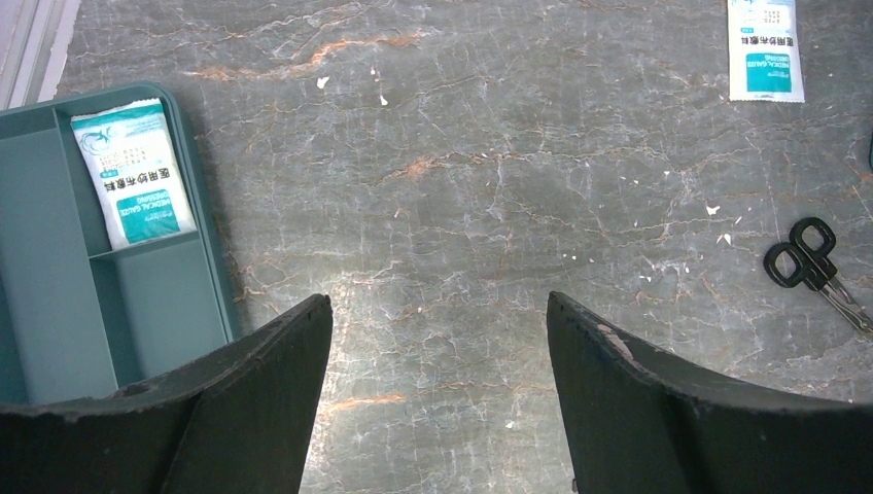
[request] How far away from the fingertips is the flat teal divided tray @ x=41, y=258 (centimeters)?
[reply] 32.3cm.
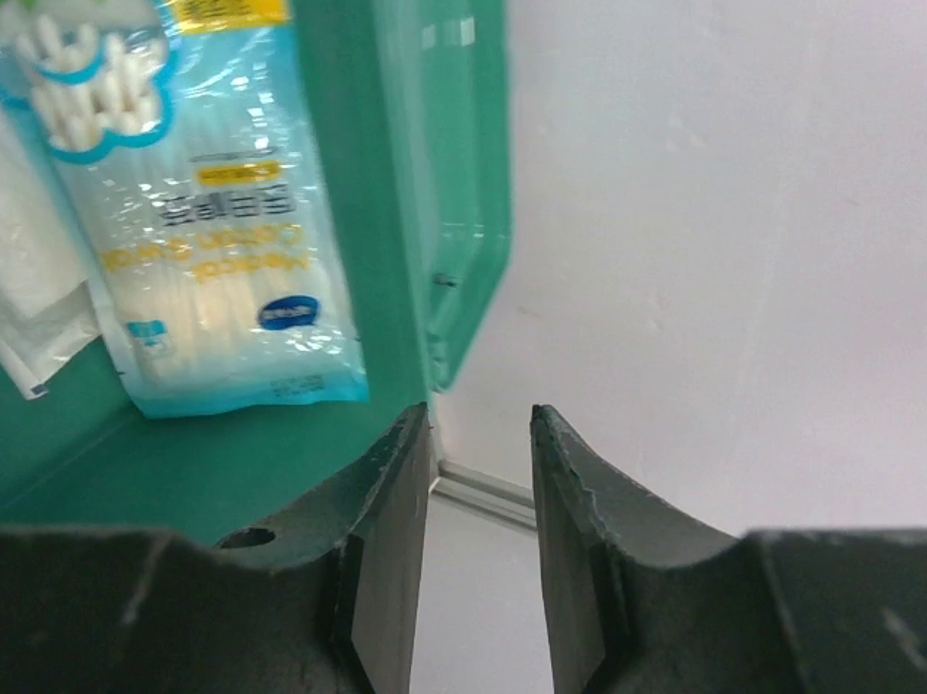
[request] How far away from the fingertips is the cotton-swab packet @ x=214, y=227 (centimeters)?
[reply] 12.5cm.
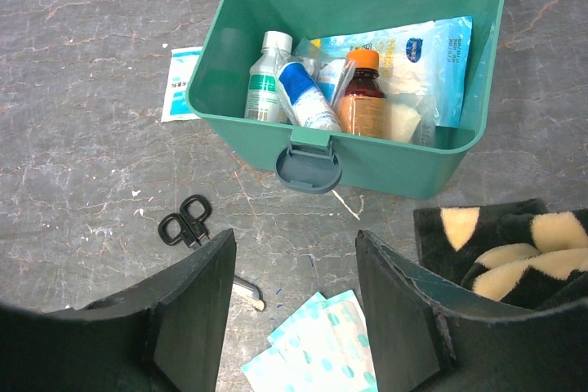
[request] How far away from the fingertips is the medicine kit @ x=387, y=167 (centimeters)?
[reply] 14.5cm.
